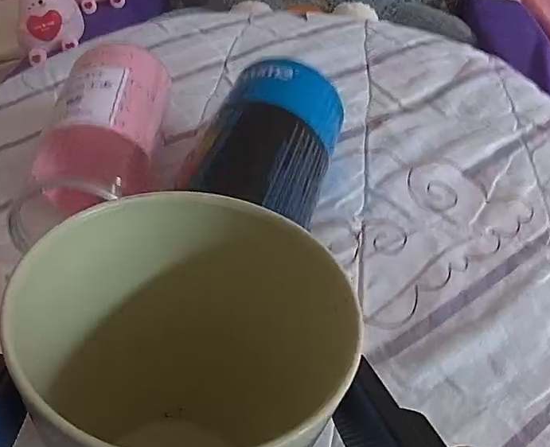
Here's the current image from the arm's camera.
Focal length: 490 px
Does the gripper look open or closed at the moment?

It looks open, with its dark jaws spread apart on either side of the pale green container.

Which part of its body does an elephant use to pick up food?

An elephant uses its trunk to pick up food.

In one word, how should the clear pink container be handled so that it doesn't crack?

Gently

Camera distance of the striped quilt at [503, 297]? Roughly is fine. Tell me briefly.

21 cm.

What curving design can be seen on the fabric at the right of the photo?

It has a stitched outline of swirls and scalloped curves, a bit like a cloud.

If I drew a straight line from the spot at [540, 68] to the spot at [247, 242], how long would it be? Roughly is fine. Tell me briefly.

Approximately 69 cm.

